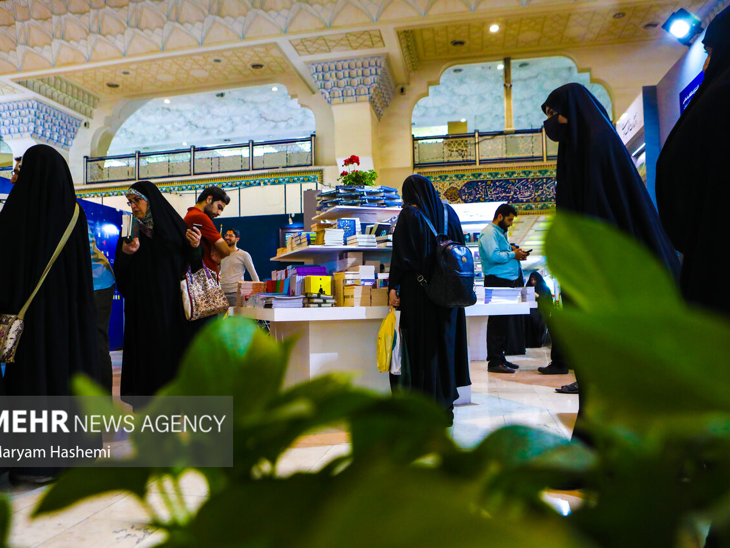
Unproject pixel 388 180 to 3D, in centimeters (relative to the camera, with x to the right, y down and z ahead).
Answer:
(40, -156, 870)

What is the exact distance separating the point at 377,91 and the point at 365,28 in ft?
3.82

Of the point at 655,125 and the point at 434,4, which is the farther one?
the point at 434,4

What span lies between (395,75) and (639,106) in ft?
18.5

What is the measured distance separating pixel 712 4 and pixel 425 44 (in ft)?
12.8

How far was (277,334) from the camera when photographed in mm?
3267

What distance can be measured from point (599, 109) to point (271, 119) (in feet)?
40.0

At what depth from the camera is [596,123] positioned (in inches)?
65.5

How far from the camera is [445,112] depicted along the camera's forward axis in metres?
12.9

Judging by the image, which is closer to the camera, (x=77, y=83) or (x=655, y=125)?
(x=655, y=125)

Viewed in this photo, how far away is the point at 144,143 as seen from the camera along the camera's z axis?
13.7 meters

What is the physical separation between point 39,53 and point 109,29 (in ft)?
4.05

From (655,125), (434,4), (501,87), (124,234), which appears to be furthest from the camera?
(501,87)

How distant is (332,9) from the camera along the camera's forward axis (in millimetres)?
6978

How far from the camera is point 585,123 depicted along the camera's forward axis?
1.70 metres

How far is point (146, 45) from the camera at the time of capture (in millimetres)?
7503

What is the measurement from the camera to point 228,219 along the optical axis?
8.59 m

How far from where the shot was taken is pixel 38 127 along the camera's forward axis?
9116 millimetres

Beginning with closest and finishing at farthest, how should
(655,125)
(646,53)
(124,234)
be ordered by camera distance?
(124,234) → (655,125) → (646,53)

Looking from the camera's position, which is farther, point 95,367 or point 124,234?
point 124,234

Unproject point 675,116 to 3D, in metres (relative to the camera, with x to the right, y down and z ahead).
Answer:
(1.86, -0.94, 3.15)

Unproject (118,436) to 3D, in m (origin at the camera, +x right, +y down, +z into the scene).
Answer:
(-1.16, 0.77, 2.43)

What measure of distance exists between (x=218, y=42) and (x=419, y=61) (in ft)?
11.1
